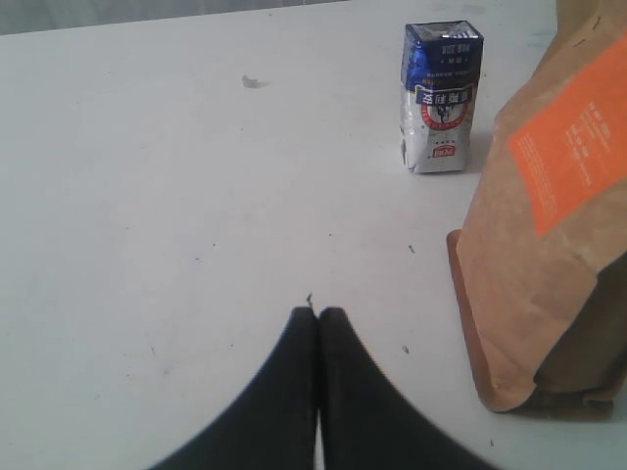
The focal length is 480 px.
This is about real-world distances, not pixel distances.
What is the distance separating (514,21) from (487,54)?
11.3 cm

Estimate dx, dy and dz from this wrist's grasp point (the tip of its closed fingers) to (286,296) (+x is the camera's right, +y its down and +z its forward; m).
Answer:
(-0.017, 0.018, 0.169)

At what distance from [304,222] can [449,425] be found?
0.524 ft

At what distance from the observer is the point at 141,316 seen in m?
0.281

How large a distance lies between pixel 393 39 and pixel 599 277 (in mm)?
466

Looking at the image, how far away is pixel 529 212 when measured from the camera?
0.666 ft

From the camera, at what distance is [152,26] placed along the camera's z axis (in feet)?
2.126

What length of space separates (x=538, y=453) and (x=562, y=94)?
0.515ft

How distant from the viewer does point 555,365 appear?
203 mm

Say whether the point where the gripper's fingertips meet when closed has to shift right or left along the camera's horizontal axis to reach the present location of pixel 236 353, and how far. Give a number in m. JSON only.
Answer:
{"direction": "left", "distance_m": 0.042}

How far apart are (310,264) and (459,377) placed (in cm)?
11.0

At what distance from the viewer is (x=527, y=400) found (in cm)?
22.8

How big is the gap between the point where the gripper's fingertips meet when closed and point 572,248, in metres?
0.108

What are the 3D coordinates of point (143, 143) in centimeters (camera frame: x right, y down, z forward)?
(-14.9, -6.2, 42.6)

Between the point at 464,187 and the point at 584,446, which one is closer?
the point at 584,446

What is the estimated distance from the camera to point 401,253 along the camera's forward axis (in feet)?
1.017

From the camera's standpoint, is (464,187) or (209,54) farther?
(209,54)

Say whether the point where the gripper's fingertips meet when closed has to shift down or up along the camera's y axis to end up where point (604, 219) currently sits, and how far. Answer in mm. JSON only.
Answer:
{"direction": "up", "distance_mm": 30}

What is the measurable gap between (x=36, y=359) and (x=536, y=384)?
0.252m

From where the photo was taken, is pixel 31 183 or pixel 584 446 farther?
pixel 31 183

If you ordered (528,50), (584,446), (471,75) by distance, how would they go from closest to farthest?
(584,446)
(471,75)
(528,50)

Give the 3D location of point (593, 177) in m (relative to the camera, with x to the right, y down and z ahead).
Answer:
(0.100, -0.013, 0.173)

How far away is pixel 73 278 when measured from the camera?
0.307 m

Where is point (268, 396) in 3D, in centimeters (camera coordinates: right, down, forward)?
(-0.7, 2.9, 7.8)

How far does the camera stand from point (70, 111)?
0.481 meters

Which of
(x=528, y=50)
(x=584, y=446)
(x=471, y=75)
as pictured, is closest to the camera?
(x=584, y=446)

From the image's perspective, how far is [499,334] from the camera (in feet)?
0.737
